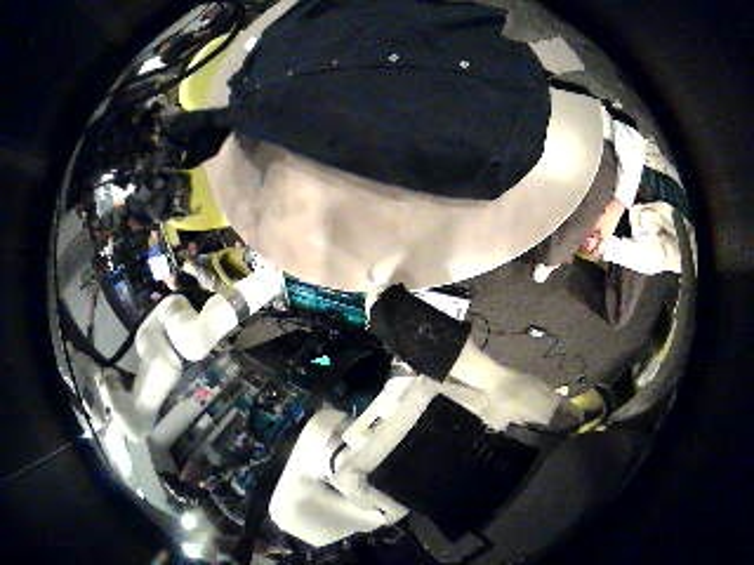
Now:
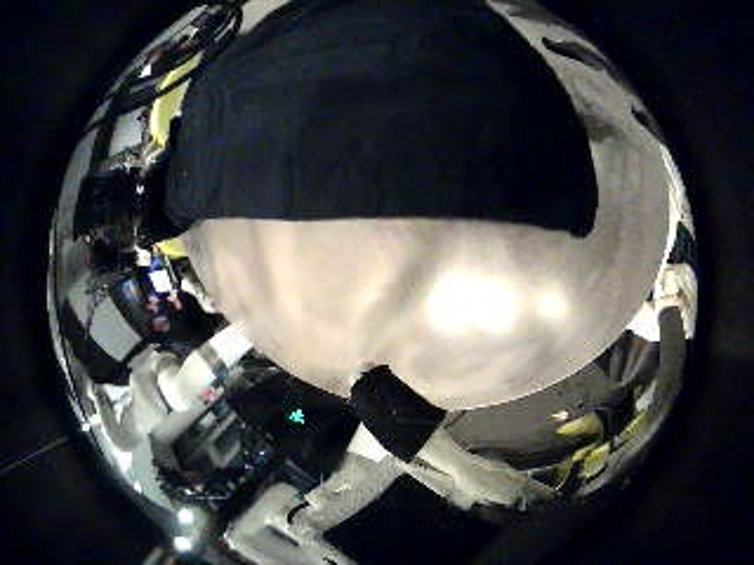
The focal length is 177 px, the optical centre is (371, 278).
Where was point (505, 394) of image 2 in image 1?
[527, 236]
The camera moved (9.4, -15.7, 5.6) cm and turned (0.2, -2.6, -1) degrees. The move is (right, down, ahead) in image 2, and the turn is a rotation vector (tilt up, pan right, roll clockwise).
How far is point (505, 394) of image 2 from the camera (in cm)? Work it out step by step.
Same point in image 1: (527, 236)
Lens distortion: too large to triangulate
Estimated depth ≈ 11.8 cm
